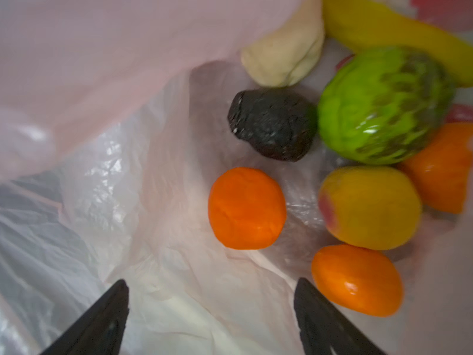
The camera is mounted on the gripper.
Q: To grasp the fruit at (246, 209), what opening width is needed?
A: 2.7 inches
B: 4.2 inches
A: A: 2.7 inches
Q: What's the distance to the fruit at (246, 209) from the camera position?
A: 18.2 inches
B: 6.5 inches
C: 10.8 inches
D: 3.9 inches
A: B: 6.5 inches
